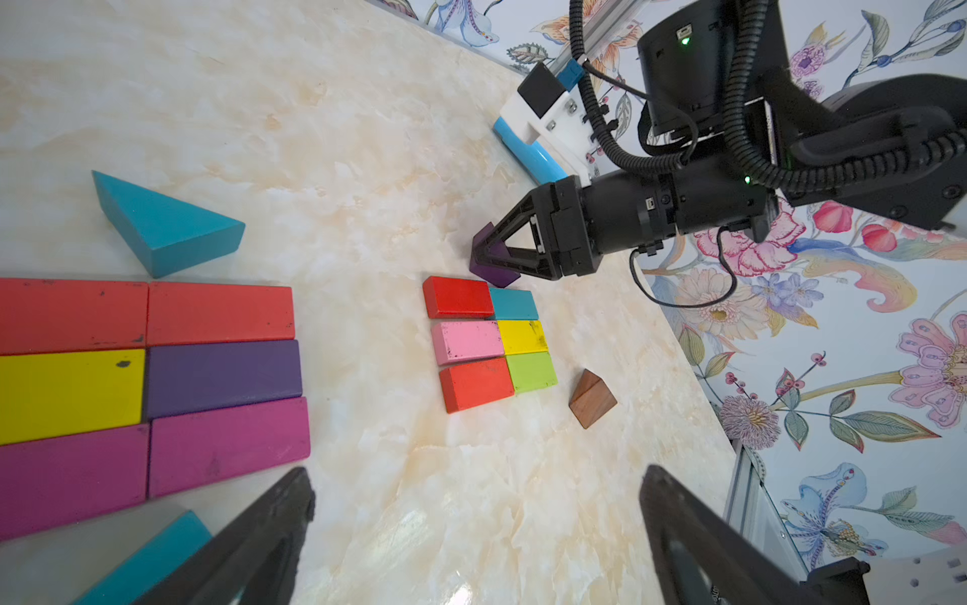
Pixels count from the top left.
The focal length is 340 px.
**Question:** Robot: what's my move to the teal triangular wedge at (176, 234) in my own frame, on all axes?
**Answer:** Left by 14.2 cm / up by 4.0 cm / forward by 9.2 cm

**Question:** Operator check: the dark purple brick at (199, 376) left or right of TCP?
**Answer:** Left

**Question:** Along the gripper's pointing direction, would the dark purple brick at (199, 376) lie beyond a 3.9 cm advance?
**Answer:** Yes

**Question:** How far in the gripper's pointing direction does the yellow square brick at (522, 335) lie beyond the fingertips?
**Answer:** 19.8 cm

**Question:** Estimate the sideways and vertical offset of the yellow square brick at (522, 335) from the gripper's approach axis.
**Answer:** Right by 3.9 cm / down by 8.2 cm

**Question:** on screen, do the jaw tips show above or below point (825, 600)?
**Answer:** Above

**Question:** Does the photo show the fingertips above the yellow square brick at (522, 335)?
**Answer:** No

